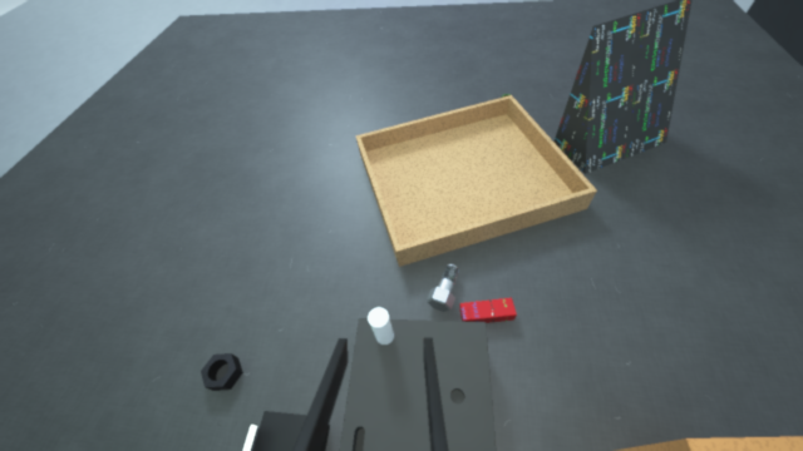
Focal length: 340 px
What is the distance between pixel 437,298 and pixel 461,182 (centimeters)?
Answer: 19.1
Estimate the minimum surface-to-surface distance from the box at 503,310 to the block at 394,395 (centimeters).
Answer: 1.4
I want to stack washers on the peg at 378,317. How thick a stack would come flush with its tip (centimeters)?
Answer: 4.6
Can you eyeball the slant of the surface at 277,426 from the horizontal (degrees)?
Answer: 0
